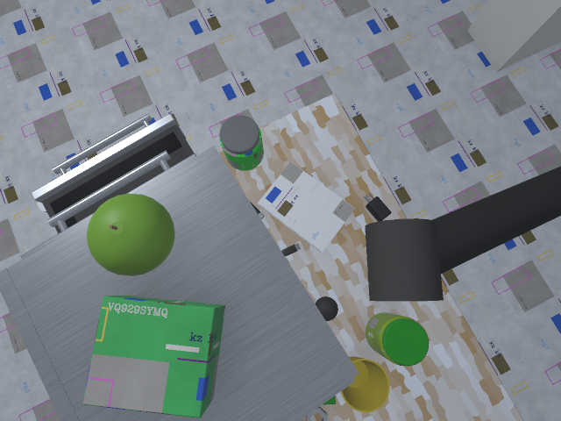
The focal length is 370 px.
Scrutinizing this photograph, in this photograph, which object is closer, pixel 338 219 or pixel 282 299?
pixel 282 299

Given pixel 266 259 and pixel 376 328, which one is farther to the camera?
pixel 376 328

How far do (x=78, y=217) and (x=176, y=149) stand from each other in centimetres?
17.2

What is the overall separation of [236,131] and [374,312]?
46.4 centimetres

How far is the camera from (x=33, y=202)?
159.4cm

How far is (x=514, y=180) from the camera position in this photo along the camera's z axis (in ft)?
5.237

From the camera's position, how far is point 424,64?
1.714 m

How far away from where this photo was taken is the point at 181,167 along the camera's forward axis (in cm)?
38.9

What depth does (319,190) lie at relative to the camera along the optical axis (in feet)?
2.663

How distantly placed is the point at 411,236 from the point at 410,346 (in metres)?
0.378

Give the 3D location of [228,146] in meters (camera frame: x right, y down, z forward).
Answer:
(-0.102, -0.124, 0.732)

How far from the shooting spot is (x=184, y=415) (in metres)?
0.288

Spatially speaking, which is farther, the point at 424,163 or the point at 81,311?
the point at 424,163

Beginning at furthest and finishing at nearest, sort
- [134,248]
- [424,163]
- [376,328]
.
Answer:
[424,163] > [376,328] > [134,248]

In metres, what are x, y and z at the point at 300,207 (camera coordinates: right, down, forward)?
(0.042, -0.007, 0.804)

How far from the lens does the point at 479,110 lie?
1665mm

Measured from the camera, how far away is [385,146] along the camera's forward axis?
1.633 metres

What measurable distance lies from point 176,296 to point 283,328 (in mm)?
107

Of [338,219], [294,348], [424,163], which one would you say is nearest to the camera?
[294,348]

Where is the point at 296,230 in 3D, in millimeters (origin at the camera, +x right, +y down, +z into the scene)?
(34, 42, 794)

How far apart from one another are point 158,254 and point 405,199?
1.412 metres

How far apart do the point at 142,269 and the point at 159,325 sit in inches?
2.04

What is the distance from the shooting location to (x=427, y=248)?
1.082ft
